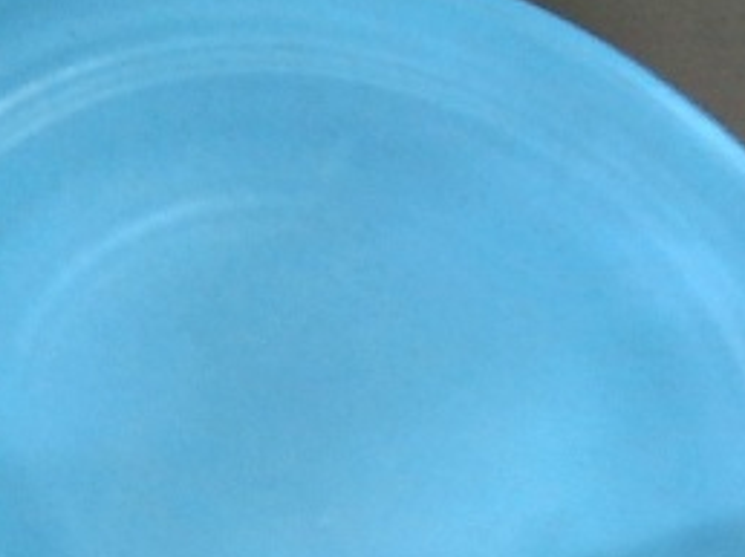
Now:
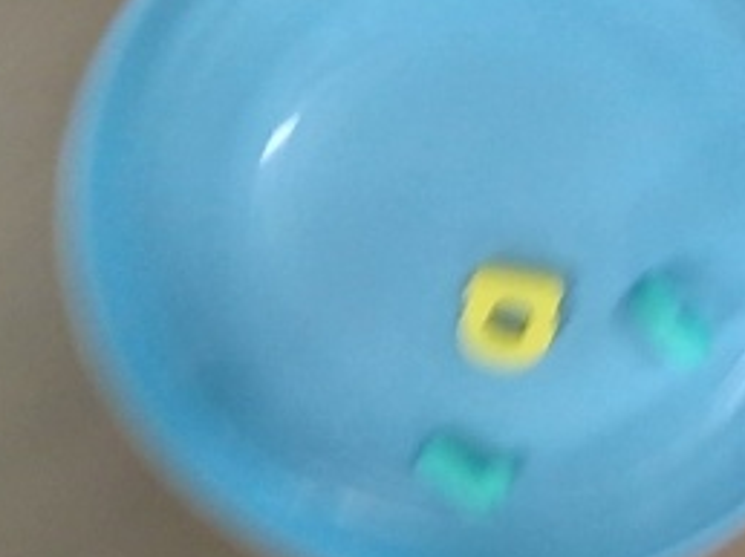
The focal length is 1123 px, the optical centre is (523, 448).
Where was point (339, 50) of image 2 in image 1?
[175, 202]
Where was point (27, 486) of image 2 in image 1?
out of view
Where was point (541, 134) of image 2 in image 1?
[452, 403]
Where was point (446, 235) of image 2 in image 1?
[279, 488]
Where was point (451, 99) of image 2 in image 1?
[331, 319]
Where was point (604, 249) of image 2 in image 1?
out of view
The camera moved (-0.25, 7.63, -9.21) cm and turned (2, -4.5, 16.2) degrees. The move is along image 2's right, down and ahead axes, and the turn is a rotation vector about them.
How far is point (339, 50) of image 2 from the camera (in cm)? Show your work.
Same point in image 1: (175, 202)
Lens distortion: small
Without the rotation = (175, 202) rotated by (-2, 4.5, -16.2) degrees = (223, 339)
Shift in y = 339 − 50 = 289 px
Pixels from centre = 339 − 448 = -109 px
Depth = (focal length × move down − pixels from centre × move ahead) / shift = (1123 × 7.63 − (-109) × (-9.21)) / 289 = (8568.49 − 1003.89) / 289 = 7564.6 / 289 = 26.2 cm
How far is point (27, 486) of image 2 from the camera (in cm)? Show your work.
Same point in image 1: out of view, so can't triangulate
Depth ≈ 33.0 cm
